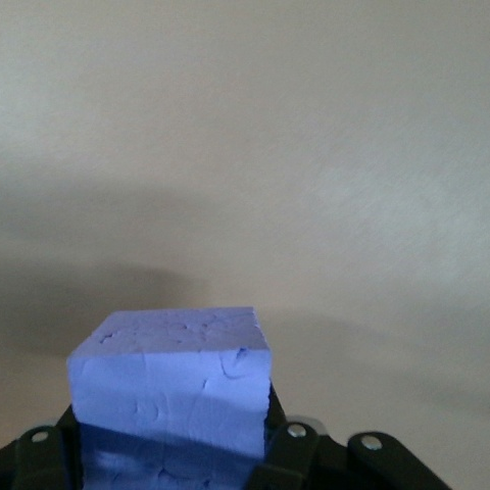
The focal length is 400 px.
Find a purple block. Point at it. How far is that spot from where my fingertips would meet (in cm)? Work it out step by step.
Where the fingertips would meet: at (179, 390), depth: about 16.4 cm
Purple block: at (169, 383), depth: about 11.5 cm
Forward = object depth - fingertip depth = 11.5 - 16.4 = -4.9 cm
Right of the fingertips: about 0.0 cm
Down from the fingertips: about -2.0 cm
Total distance = sqrt(forward^2 + right^2 + down^2) = sqrt((-4.9)^2 + 0.0^2 + (-2.0)^2) = 5.3 cm
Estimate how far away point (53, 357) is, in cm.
26.2
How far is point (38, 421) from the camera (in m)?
0.268
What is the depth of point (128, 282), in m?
0.252
